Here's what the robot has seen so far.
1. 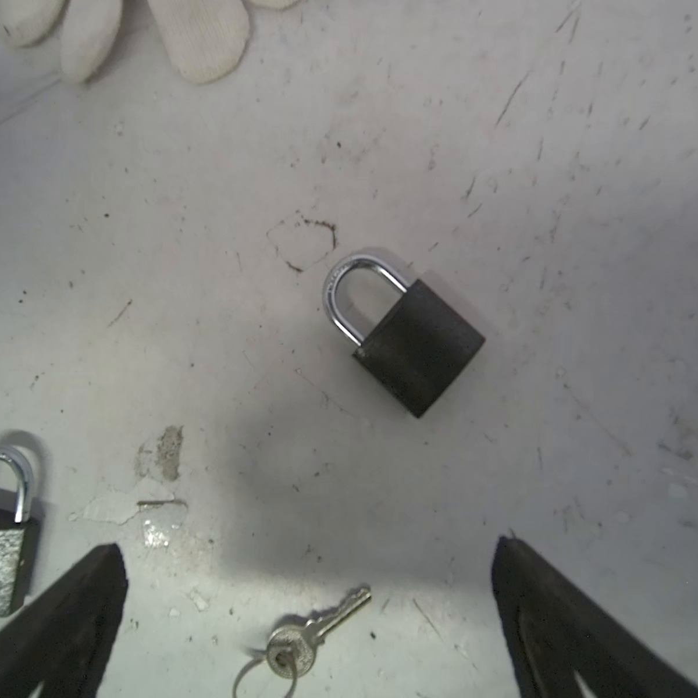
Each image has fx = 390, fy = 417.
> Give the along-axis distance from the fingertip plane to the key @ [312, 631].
About 1.3 cm along the axis.
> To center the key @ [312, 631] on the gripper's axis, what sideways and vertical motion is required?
0.4 cm to the right and 5.3 cm down, then it's aligned.
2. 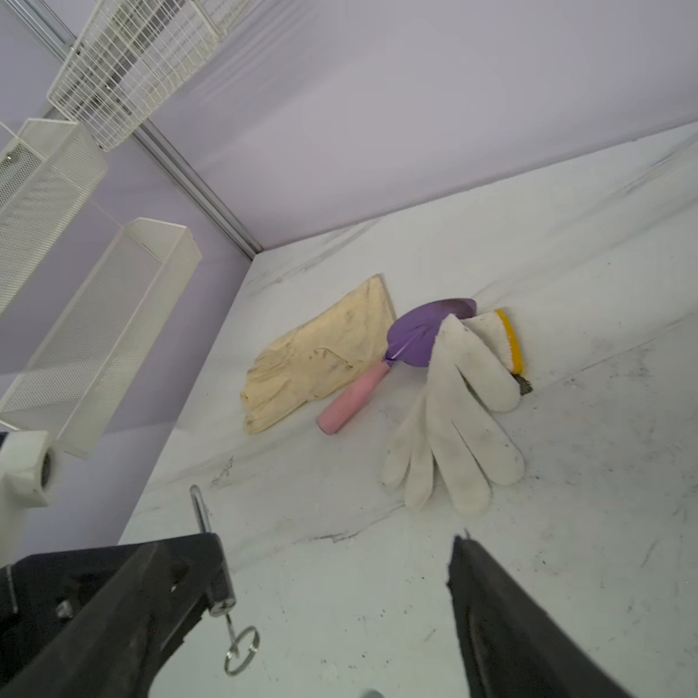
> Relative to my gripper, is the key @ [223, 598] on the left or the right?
Left.
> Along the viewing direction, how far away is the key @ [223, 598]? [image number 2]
Maybe 18.0 cm.
